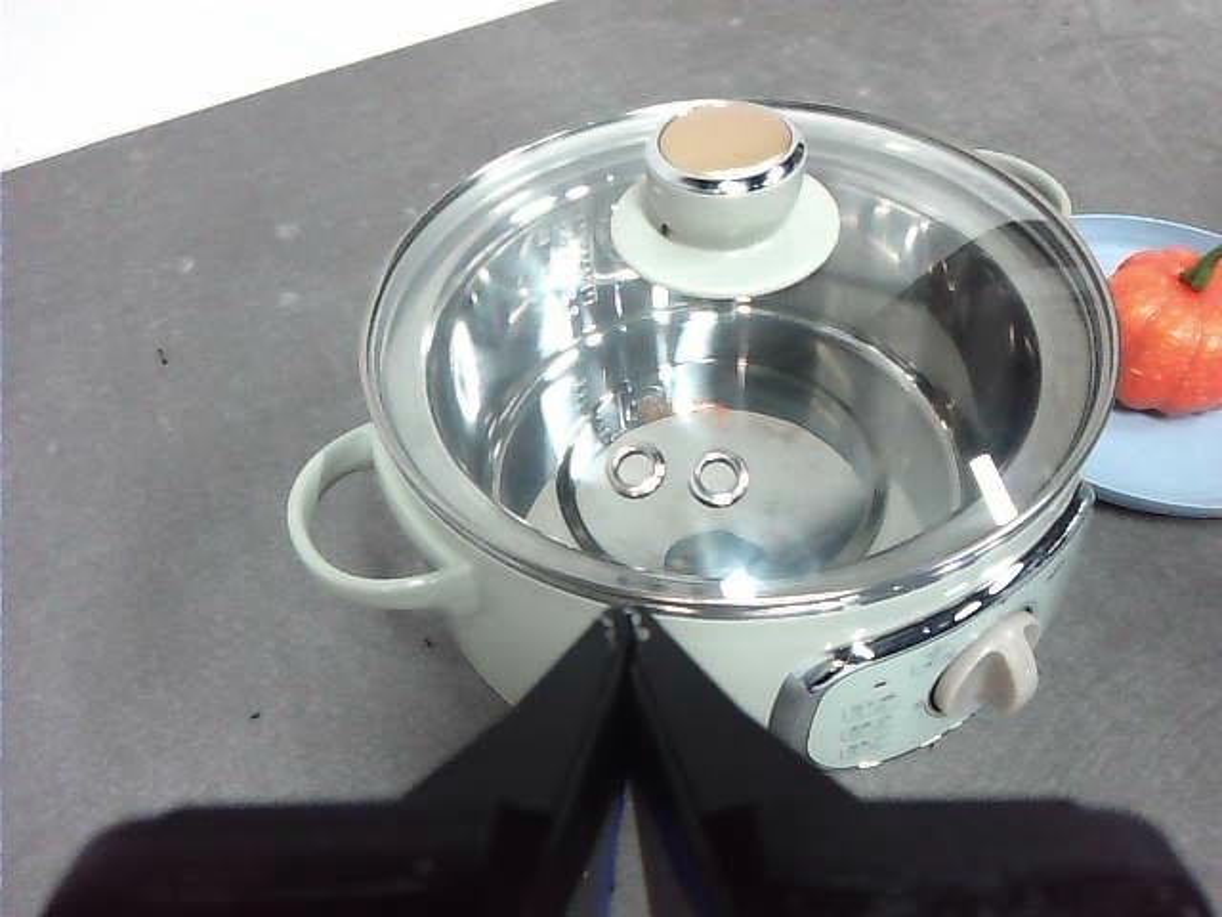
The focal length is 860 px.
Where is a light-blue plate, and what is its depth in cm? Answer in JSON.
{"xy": [1156, 463], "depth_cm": 40.1}
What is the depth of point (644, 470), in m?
0.368
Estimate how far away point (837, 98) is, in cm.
62.9
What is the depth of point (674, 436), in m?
0.375
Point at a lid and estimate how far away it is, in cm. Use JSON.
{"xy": [728, 453], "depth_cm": 36.9}
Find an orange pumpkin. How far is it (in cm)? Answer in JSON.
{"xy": [1169, 304], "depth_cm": 38.6}
